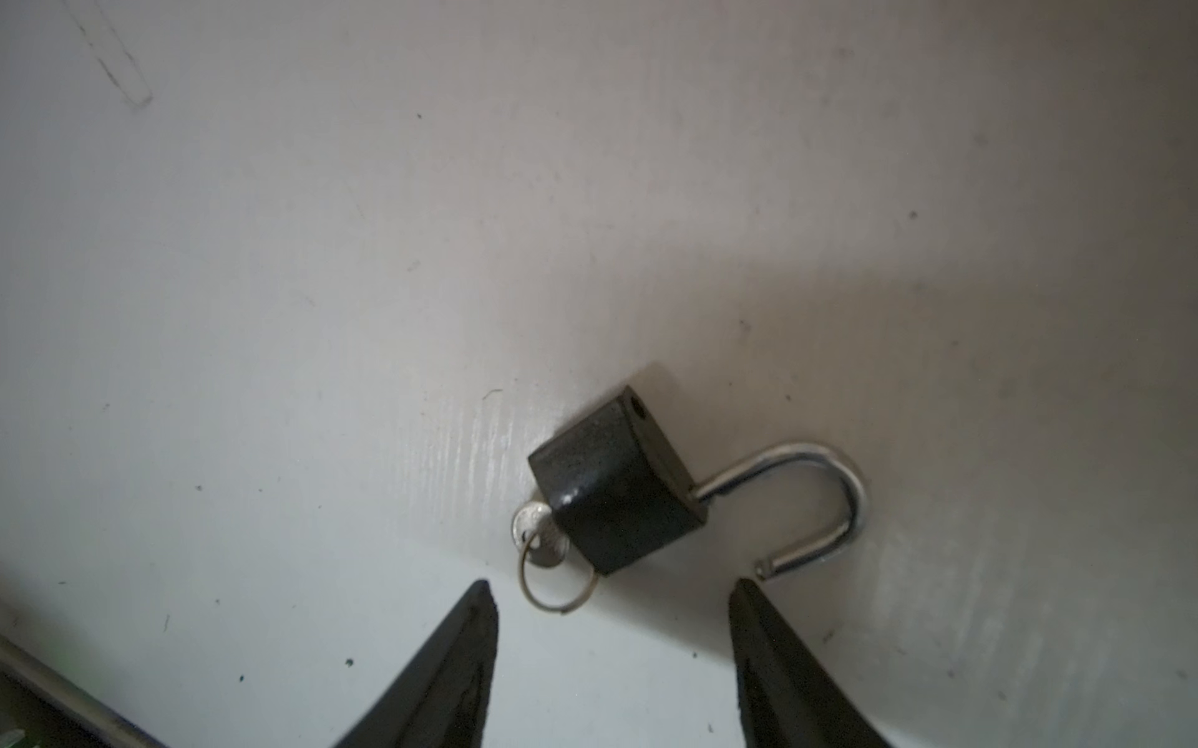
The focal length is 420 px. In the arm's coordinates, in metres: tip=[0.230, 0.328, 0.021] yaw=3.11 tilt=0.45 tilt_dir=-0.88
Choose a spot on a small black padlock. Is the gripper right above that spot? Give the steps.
Small black padlock: at (616, 478)
Going straight down, the gripper lands at: (624, 570)
Offset right in the picture ≈ 0.002 m
Offset up in the picture ≈ 0.029 m
Picture right, in the arm's axes = (cos(yaw), sin(yaw)) = (cos(3.11), sin(3.11)) = (-1.000, 0.032)
Picture up, in the arm's axes = (-sin(yaw), cos(yaw)) = (-0.032, -1.000)
Move = offset right · picture right + offset up · picture up = 0.002 · (-1.000, 0.032) + 0.029 · (-0.032, -1.000) = (-0.003, -0.029) m
Target = tip + move = (0.230, 0.328) + (-0.003, -0.029) = (0.227, 0.299) m
Length of the move = √((-0.003)² + (-0.029)²) = 0.029 m
Lined up (within 0.02 m)? 0.029 ≥ 0.02, so no
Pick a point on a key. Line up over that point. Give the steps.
Key: at (541, 528)
Going straight down, the gripper lands at: (624, 570)
Offset right in the picture ≈ -0.022 m
Offset up in the picture ≈ 0.007 m
Picture right, in the arm's axes = (cos(yaw), sin(yaw)) = (cos(3.11), sin(3.11)) = (-1.000, 0.032)
Picture up, in the arm's axes = (-sin(yaw), cos(yaw)) = (-0.032, -1.000)
Move = offset right · picture right + offset up · picture up = -0.022 · (-1.000, 0.032) + 0.007 · (-0.032, -1.000) = (0.022, -0.008) m
Target = tip + move = (0.230, 0.328) + (0.022, -0.008) = (0.252, 0.320) m
Length of the move = √(0.022² + (-0.008)²) = 0.023 m
Lined up before the move (within 0.02 m)? 0.023 ≥ 0.02, so no
